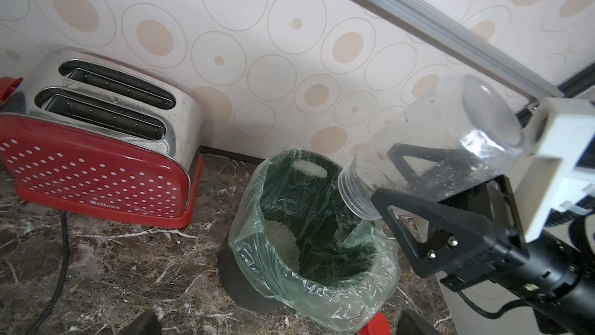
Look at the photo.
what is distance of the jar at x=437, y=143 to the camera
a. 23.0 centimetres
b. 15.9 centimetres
b

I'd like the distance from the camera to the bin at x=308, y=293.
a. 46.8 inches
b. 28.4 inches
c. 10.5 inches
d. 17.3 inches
c

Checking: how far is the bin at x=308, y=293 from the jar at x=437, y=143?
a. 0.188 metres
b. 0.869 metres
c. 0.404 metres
a

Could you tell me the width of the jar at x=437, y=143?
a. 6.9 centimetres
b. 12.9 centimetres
a

